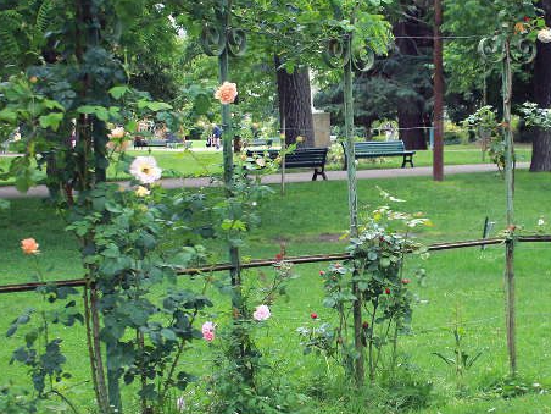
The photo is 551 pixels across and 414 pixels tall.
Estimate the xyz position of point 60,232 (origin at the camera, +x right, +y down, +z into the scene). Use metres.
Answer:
(-3.60, 0.42, 21.86)

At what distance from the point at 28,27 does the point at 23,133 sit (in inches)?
52.7

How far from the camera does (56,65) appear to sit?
23.0 ft

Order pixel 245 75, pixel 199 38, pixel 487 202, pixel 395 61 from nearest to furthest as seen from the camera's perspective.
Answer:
pixel 199 38, pixel 245 75, pixel 487 202, pixel 395 61

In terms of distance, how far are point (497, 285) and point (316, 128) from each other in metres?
20.7

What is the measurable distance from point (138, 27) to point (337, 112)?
3146 cm

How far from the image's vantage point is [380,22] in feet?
57.9

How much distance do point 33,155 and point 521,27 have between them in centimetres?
483

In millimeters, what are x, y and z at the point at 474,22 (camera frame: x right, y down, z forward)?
(4490, -4151, 28508)

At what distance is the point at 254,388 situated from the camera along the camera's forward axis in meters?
8.20

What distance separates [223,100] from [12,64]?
1.36 metres

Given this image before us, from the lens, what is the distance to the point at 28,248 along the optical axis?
6.51 meters

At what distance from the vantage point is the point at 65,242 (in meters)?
21.1

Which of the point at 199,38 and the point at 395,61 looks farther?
the point at 395,61

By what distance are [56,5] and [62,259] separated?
38.5ft

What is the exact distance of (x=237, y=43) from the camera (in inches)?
326

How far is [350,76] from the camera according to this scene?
9.29 metres

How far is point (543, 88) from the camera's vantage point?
2796 cm

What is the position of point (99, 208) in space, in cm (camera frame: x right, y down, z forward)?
(-93, 0, 691)

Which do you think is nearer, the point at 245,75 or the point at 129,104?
the point at 129,104

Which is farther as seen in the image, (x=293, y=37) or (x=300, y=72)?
(x=300, y=72)

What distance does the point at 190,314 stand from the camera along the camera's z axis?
24.6ft

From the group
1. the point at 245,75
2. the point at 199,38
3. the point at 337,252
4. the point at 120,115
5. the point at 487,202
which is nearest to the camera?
the point at 120,115
